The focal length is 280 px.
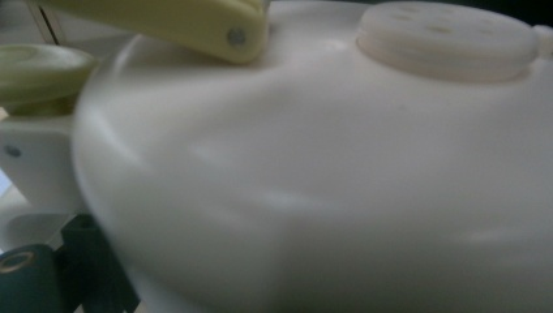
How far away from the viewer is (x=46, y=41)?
3.378 feet

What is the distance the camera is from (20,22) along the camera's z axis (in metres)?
0.965

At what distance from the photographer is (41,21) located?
998 mm
